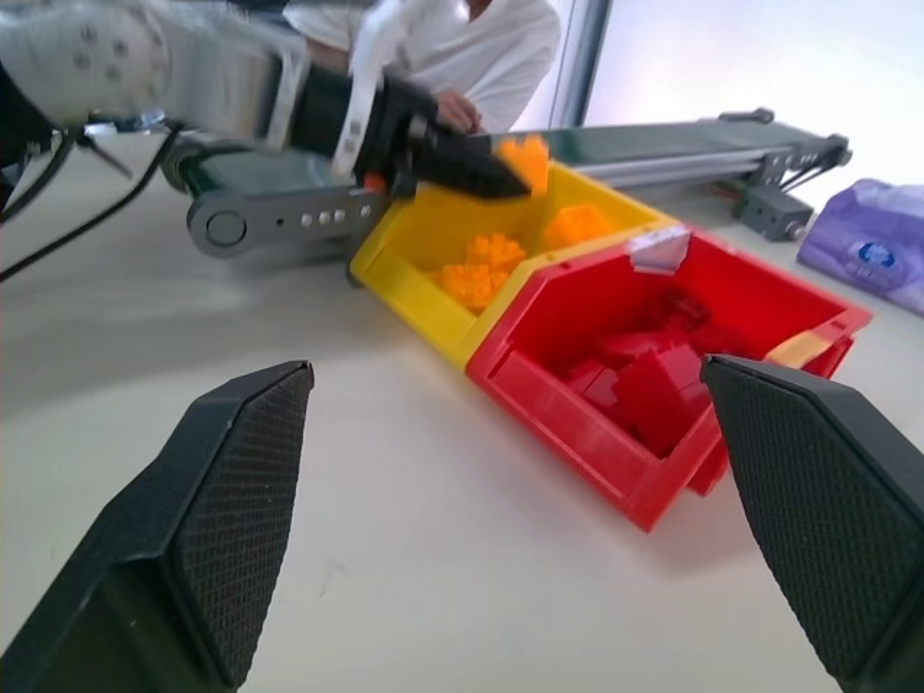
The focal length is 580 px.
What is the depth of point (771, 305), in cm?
32.2
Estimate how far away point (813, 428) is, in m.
0.073
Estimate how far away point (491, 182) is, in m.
0.355
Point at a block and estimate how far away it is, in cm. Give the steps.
Pixel: (523, 158)
Endpoints: (514, 139), (548, 182)
Size in pixels = √((548 − 514)² + (182 − 139)²) = 55 px
Real size ≈ 3.8 cm
Distance = focal length × real size ÷ size in pixels = 580 × 3.8 ÷ 55 = 40.1 cm
